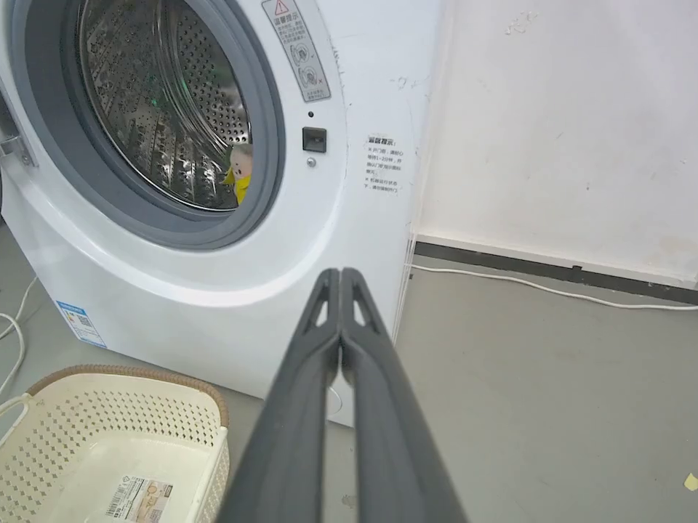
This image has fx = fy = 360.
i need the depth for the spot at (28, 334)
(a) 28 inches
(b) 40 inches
(a)
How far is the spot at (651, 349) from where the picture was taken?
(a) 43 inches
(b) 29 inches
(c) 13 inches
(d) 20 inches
(b)
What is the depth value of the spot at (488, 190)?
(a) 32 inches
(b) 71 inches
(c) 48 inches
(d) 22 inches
(a)
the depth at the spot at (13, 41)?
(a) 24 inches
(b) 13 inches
(b)
